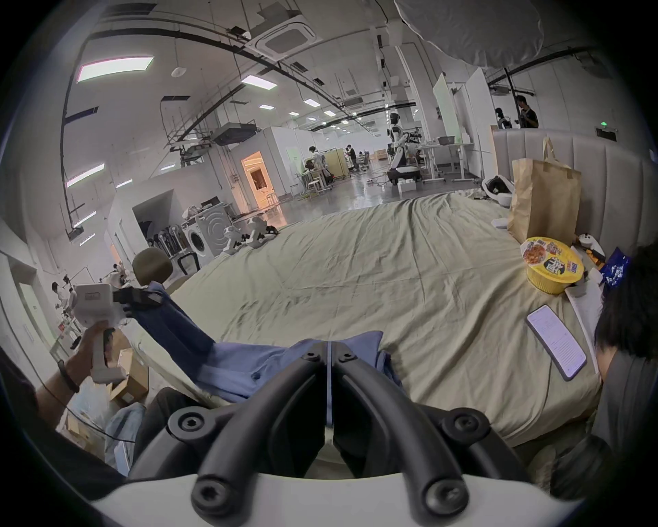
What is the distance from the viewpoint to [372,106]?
5.60m

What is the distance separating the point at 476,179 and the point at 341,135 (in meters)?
5.46

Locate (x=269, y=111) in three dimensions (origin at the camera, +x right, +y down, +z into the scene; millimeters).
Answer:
(-2330, -6003, 5919)

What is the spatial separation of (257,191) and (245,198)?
61.6cm

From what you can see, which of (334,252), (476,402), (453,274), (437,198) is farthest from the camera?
(437,198)

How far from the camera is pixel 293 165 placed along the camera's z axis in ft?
22.45

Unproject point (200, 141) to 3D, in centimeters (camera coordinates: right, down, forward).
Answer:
(-483.6, -462.0, 536.4)

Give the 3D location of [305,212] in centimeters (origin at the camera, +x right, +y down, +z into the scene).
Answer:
(-51.7, -112.9, 417.0)

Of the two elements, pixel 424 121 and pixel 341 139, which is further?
pixel 341 139

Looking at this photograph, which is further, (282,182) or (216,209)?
(282,182)

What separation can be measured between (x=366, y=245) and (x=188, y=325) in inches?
23.63

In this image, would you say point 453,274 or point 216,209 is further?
point 216,209

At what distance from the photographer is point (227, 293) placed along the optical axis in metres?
0.70

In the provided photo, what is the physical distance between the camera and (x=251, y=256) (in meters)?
1.01

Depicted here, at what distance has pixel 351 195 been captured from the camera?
4229mm

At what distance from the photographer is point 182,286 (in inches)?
38.31

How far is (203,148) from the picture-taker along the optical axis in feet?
18.53

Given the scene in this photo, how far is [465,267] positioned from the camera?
16.53 inches

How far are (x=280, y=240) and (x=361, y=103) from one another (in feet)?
24.88

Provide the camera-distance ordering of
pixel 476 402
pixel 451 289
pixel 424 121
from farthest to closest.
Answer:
pixel 424 121, pixel 451 289, pixel 476 402

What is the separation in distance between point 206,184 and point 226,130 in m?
2.32

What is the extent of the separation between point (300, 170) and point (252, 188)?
2070 mm

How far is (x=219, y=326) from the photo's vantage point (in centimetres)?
51.5
